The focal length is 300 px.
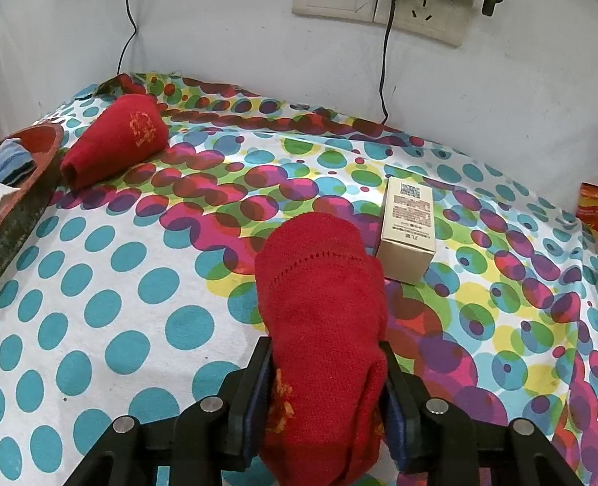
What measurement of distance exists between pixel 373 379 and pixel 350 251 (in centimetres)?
5.1

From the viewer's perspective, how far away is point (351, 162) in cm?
24.1

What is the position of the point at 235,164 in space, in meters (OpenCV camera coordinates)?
(-0.051, -0.063, 0.233)

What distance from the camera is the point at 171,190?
0.209m

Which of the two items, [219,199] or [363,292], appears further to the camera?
[219,199]

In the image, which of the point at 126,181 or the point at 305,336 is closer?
the point at 305,336

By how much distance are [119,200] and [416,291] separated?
0.713 ft

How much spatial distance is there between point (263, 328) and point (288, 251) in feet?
0.141

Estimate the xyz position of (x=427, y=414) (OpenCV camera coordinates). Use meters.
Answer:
(0.034, 0.045, 0.065)

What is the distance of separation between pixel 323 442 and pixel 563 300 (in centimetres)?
19.5

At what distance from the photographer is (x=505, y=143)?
0.803 feet

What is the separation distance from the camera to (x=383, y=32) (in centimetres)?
22.4

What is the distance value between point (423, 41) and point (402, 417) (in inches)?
11.49

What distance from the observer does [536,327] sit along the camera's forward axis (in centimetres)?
14.0

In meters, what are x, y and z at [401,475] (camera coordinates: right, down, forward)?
(0.040, 0.094, 0.090)

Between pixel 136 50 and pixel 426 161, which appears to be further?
pixel 136 50

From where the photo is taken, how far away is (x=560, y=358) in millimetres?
117

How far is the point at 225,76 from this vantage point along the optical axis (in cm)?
31.0

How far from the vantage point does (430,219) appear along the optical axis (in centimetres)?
15.6

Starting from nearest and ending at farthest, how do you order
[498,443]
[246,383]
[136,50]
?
[498,443]
[246,383]
[136,50]

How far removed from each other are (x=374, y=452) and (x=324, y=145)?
232mm

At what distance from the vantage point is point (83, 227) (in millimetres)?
181

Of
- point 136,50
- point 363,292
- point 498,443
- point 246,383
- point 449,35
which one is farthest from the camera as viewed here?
point 136,50
